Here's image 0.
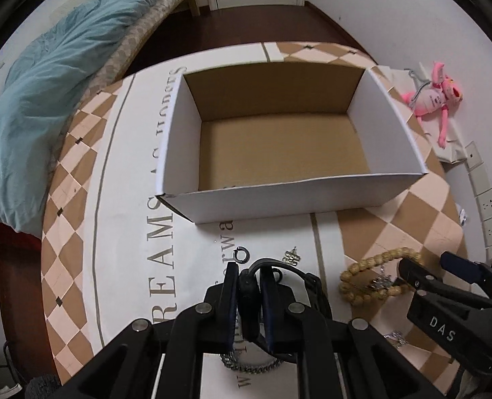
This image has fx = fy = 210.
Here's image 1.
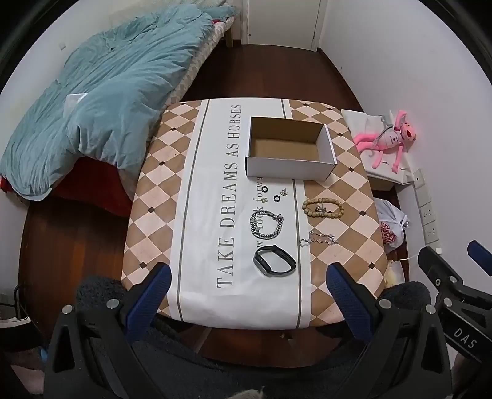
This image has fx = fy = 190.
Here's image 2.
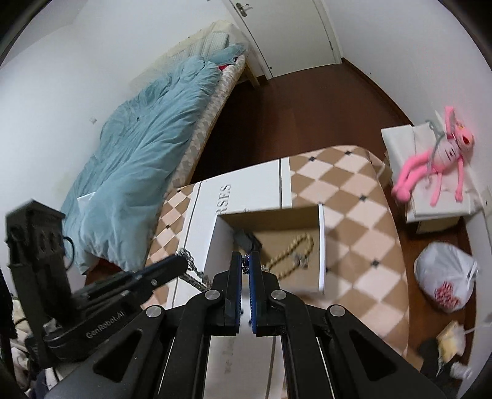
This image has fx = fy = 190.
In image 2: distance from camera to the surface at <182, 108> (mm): 695
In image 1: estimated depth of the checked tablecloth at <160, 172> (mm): 407
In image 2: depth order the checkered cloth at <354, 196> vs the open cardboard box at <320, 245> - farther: checkered cloth
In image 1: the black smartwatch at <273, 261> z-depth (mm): 336
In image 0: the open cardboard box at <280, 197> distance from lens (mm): 131
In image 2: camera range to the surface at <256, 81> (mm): 1778
